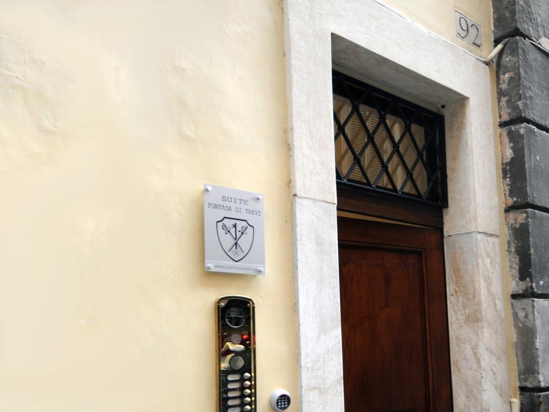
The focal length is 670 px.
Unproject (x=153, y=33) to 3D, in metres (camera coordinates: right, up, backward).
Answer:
(-0.49, 0.69, -2.71)

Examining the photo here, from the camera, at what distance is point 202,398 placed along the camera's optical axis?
2623 mm

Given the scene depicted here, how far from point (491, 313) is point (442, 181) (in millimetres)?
883

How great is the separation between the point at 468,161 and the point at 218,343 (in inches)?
88.0

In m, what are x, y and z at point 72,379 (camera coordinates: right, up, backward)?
(-0.67, -0.58, -2.25)

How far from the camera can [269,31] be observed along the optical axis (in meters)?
3.16

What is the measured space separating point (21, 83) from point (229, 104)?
0.92m

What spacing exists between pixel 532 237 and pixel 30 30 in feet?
10.1

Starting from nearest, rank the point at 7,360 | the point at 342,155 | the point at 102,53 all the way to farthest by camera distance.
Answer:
the point at 7,360
the point at 102,53
the point at 342,155

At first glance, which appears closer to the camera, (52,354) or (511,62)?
(52,354)

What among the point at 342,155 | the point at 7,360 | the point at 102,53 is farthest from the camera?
the point at 342,155

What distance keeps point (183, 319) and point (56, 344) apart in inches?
20.5

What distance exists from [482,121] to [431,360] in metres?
1.53

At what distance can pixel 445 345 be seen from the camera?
4.12m

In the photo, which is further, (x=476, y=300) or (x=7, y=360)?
(x=476, y=300)

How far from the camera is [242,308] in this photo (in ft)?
9.15

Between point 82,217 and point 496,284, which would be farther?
point 496,284

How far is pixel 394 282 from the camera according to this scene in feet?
13.0

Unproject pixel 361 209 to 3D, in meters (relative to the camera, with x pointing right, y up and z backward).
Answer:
(0.48, -0.02, -3.74)

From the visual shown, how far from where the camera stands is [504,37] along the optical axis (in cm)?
444

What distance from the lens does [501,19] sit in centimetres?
449

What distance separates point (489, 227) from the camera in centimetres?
416

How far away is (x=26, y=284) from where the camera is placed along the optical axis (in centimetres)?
220
